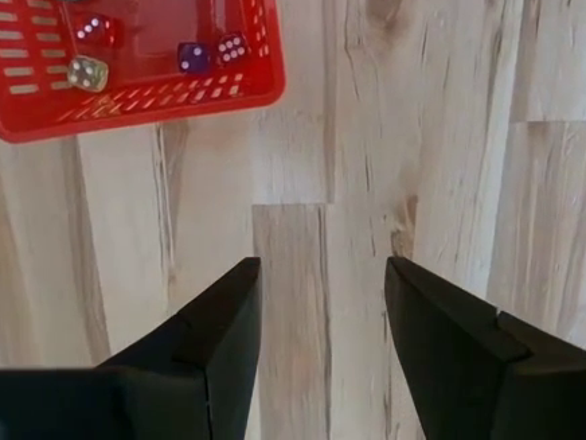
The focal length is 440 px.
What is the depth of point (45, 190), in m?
0.233
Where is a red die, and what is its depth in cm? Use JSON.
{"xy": [96, 27], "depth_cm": 20.0}
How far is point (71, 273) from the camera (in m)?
0.247
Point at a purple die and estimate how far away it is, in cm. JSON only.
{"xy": [194, 61], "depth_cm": 20.0}
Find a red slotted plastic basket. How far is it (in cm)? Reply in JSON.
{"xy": [174, 8], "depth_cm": 20.3}
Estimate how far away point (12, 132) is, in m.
0.164
